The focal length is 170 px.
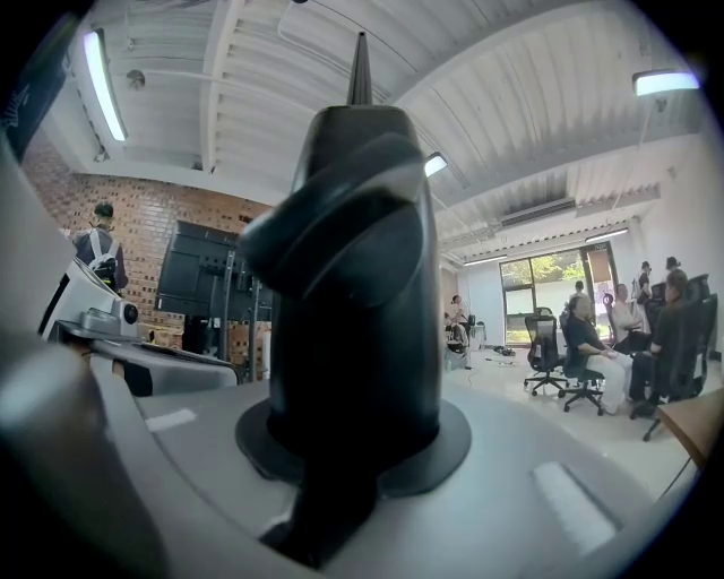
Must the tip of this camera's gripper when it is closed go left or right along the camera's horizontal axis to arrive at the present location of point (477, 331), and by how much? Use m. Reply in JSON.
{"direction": "right", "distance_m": 3.241}

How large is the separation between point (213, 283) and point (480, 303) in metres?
5.40

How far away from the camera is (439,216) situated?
265.8 centimetres

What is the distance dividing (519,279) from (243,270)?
520.6 cm

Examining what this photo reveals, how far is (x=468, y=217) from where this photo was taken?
2.56 metres

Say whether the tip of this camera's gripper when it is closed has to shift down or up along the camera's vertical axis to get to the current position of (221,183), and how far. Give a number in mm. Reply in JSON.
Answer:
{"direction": "up", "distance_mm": 1212}

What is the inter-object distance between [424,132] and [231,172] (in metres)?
2.23

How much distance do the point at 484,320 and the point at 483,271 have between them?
134.4 centimetres

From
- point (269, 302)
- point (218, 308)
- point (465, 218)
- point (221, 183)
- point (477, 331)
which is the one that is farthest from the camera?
point (477, 331)

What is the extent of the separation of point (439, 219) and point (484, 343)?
3.62 meters

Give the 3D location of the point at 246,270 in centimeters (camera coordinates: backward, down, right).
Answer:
(-101.2, -9.9, -77.6)

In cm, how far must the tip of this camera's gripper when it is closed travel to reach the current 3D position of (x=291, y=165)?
222.9

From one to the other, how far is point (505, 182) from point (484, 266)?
10.434ft

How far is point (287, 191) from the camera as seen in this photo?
6.349ft

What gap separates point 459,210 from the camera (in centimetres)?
242.3

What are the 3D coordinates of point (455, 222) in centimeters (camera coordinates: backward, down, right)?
(-278.8, -116.0, 170.0)

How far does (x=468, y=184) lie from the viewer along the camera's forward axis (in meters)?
1.85

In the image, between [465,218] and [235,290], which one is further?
[465,218]

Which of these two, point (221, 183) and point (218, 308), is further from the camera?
point (221, 183)

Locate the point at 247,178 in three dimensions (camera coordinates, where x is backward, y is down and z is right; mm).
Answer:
(-1649, -1317, -1405)

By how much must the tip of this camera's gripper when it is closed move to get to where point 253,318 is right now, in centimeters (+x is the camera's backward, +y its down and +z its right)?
(-88.1, 15.9, -69.3)

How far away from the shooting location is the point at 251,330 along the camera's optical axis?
3.194 ft

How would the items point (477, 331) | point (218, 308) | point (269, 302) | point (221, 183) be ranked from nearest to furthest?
point (218, 308)
point (269, 302)
point (221, 183)
point (477, 331)

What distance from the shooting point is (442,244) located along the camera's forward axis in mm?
3595

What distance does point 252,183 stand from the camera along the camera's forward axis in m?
1.67

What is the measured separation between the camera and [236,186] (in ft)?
5.09

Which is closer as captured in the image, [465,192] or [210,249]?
[210,249]
